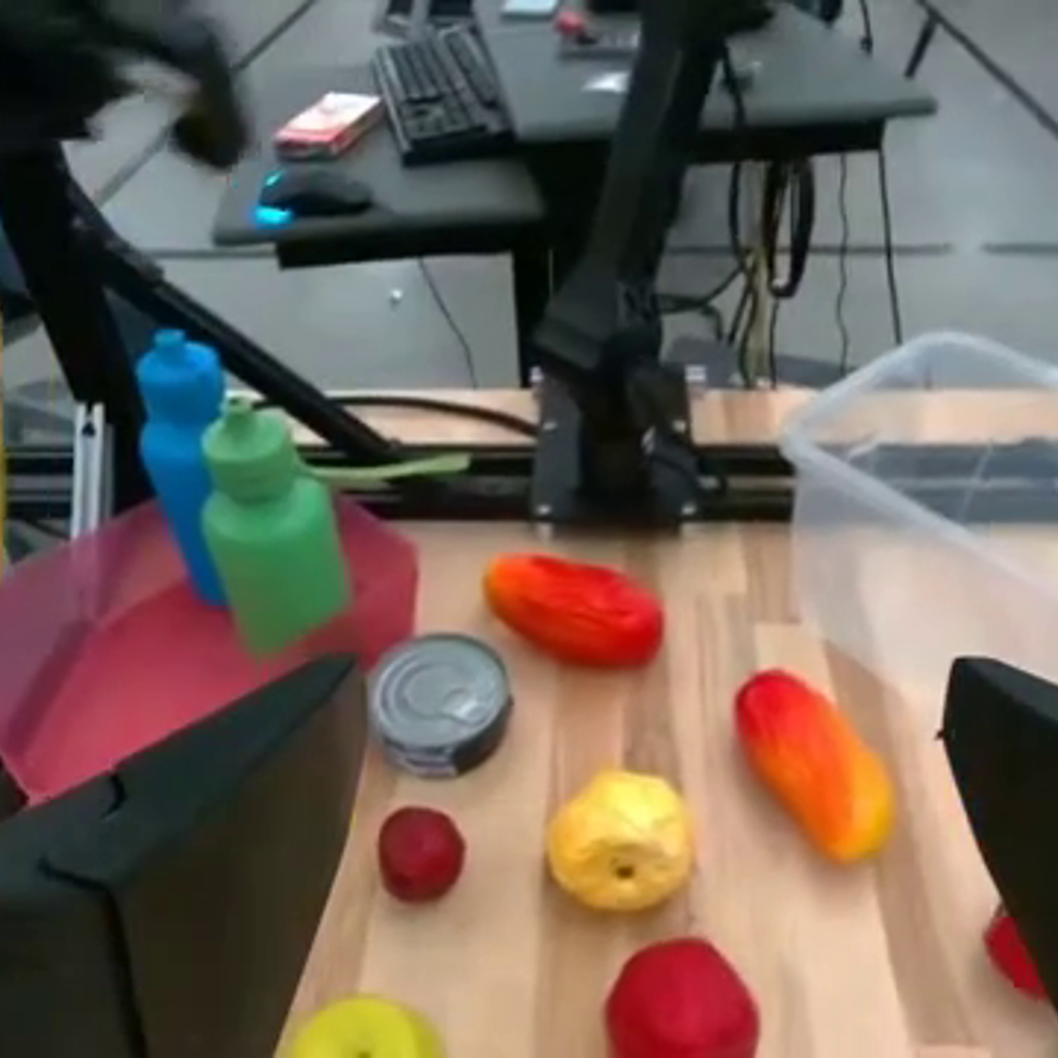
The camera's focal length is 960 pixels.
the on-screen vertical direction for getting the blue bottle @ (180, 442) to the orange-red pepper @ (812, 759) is down
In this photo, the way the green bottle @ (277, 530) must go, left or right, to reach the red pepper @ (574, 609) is right.
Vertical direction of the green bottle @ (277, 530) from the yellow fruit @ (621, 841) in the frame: up
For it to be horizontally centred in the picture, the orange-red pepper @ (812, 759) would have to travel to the left.
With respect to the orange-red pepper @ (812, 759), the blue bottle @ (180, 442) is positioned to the left in the frame.
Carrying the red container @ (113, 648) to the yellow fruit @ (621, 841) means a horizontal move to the right in the frame.
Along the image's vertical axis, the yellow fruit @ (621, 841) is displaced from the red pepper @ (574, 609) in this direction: down.
